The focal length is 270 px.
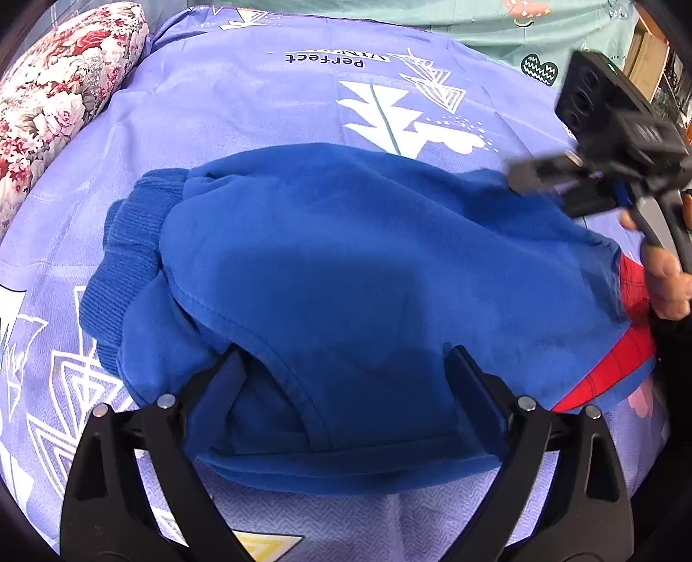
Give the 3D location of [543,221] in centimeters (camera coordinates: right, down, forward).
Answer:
(14.2, -3.9, 15.0)

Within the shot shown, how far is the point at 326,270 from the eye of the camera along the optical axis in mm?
112

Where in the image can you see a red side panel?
(607,369)

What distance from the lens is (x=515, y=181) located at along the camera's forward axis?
10.0 centimetres

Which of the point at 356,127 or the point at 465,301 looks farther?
the point at 356,127

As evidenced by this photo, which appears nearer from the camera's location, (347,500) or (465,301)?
(347,500)

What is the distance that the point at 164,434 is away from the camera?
51mm

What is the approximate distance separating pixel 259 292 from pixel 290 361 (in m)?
0.030

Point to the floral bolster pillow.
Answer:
(56, 87)

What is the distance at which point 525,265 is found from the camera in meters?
0.138

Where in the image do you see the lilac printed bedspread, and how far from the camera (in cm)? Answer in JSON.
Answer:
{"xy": [268, 104], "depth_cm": 21.8}

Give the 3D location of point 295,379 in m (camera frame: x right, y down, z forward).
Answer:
(-0.020, 0.041, 0.098)

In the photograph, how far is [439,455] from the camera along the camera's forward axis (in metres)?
0.091

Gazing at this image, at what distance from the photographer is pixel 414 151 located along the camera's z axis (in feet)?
0.699

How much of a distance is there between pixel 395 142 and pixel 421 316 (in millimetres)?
169

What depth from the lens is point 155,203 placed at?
3.86 inches

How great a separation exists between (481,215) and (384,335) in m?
0.103

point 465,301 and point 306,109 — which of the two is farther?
point 306,109

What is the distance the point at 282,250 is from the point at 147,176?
8.6cm

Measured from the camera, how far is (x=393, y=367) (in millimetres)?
107
